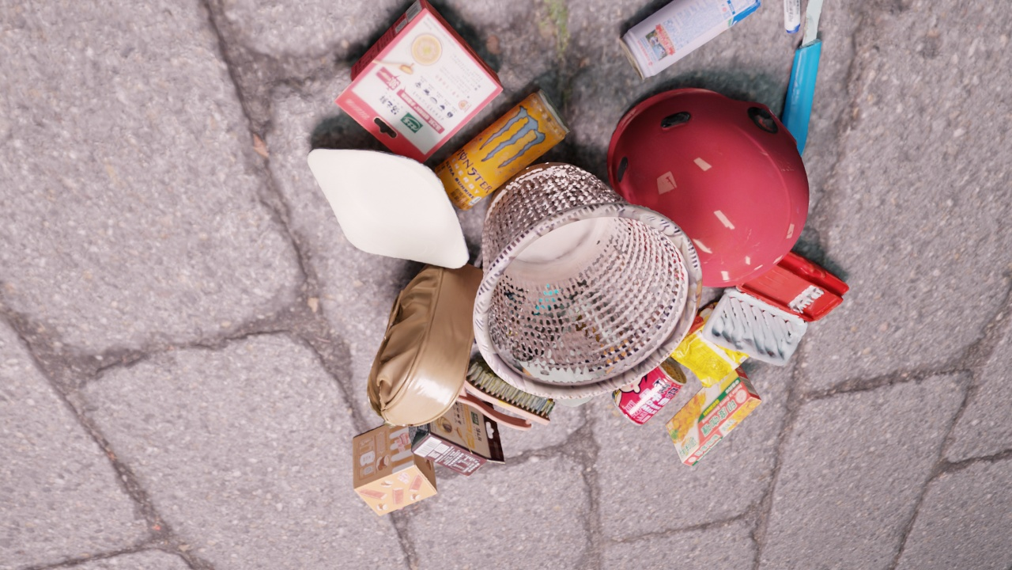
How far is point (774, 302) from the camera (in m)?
0.96
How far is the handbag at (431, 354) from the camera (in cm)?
83.1
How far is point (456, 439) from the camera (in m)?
0.97
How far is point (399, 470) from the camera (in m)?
1.00
